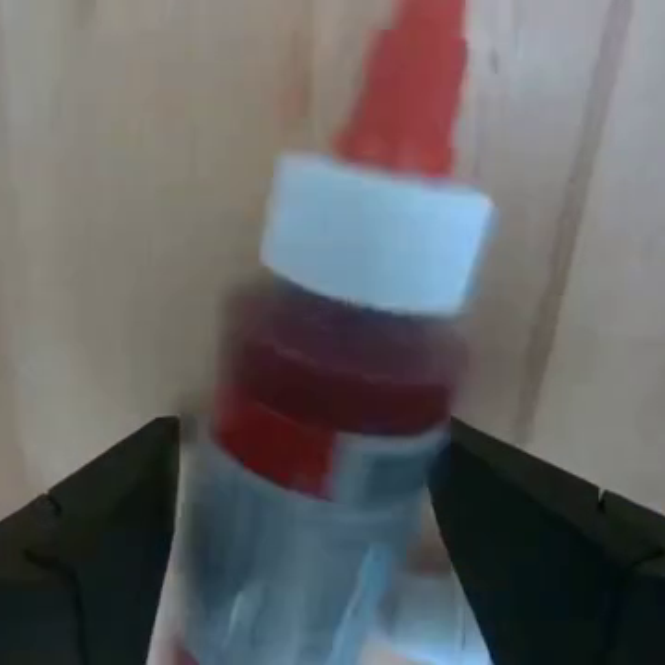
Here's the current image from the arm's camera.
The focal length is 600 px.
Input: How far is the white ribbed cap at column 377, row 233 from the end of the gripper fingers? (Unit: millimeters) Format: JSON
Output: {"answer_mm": 42}
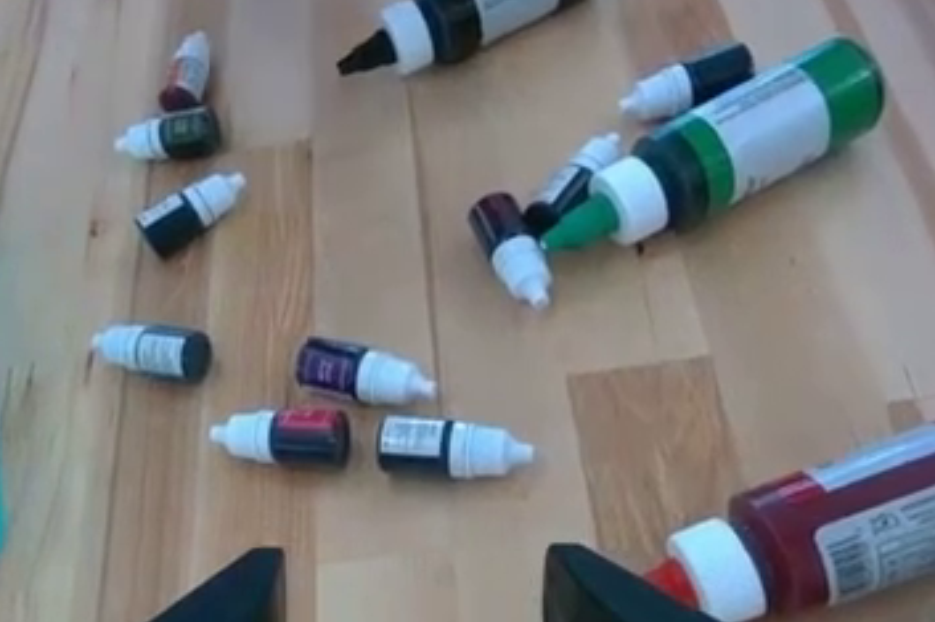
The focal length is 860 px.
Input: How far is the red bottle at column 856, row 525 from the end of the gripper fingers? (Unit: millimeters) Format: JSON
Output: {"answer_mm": 155}
